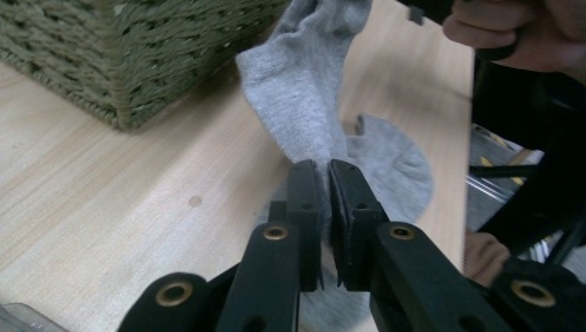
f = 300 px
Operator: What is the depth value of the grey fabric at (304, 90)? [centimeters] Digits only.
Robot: 13.0
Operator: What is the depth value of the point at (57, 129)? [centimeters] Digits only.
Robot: 14.9
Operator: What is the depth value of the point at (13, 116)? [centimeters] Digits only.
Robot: 14.6
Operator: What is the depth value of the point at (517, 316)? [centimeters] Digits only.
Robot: 5.0
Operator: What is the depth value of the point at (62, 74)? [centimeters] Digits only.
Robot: 14.6
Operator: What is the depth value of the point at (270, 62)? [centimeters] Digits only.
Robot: 12.8
